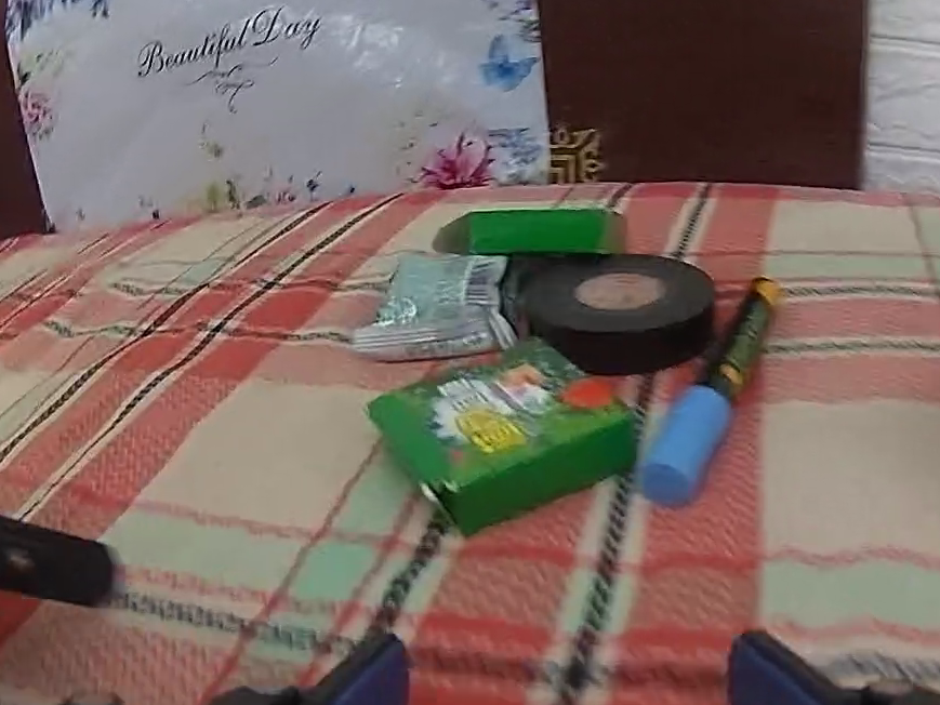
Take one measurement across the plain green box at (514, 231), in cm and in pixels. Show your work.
Physical span ≈ 8.1 cm
Edge pixels: (438, 234), (620, 229)
Span in the image = √((620 − 438)² + (234 − 229)²) = 182 px
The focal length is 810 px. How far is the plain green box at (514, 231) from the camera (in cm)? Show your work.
Depth = focal length × physical span ÷ span in the image = 810 × 8.1 ÷ 182 = 36.0 cm
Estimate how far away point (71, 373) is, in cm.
32.8
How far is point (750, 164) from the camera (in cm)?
48.4
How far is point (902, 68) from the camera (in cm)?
44.8
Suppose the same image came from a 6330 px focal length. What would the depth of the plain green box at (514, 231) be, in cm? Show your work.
Depth = focal length × physical span ÷ span in the image = 6330 × 8.1 ÷ 182 = 281.7 cm
